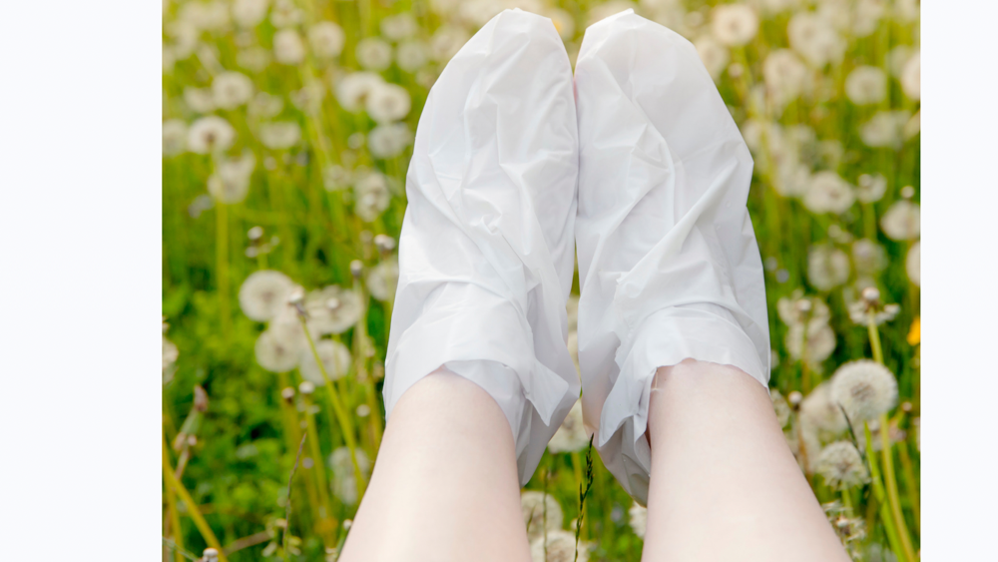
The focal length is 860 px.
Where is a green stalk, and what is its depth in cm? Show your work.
Pixel: (338, 411)
Edge pixels: (302, 317), (362, 495)
Size in the image = √((362 - 302)² + (495 - 317)²) = 188 px
True size ≈ 10.9 cm
Depth = focal length · true size / size in the image = 860 · 10.9 / 188 = 49.9 cm
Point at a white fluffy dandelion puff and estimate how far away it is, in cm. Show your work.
Pixel: (864, 389)
Edge pixels: (831, 381), (896, 397)
Size in the image = √((896 - 831)² + (397 - 381)²) = 67 px
True size ≈ 3.8 cm
Depth = focal length · true size / size in the image = 860 · 3.8 / 67 = 48.8 cm
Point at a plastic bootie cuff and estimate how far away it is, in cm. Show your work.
Pixel: (659, 231)
Edge pixels: (643, 502), (655, 23)
Size in the image = √((655 - 643)² + (502 - 23)²) = 479 px
True size ≈ 29.7 cm
Depth = focal length · true size / size in the image = 860 · 29.7 / 479 = 53.3 cm
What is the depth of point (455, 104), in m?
0.574
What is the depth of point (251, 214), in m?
0.718
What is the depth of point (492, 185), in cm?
53.9
